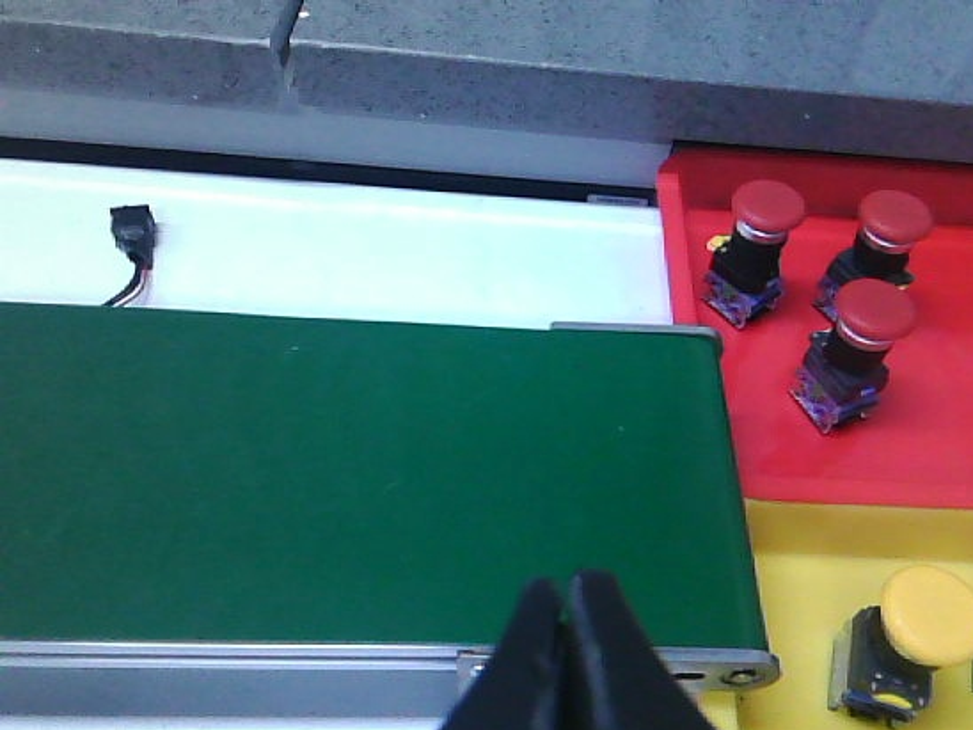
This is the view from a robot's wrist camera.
What forward advance puts the fingertips level with the yellow button @ [933, 613] in inches?
Answer:
about 6.6 in
Can you confirm the yellow button @ [933, 613] lies to the right of the end effector? Answer yes or no.
Answer:
yes
